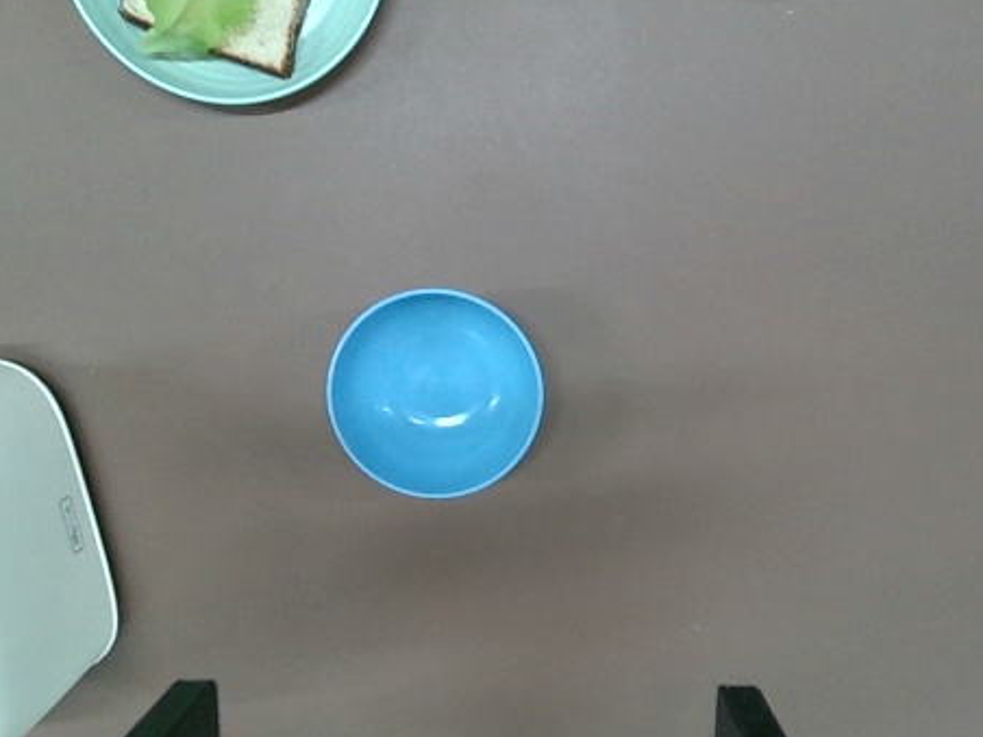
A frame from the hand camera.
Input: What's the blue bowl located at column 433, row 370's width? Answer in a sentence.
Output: It measures about 13.6 cm.
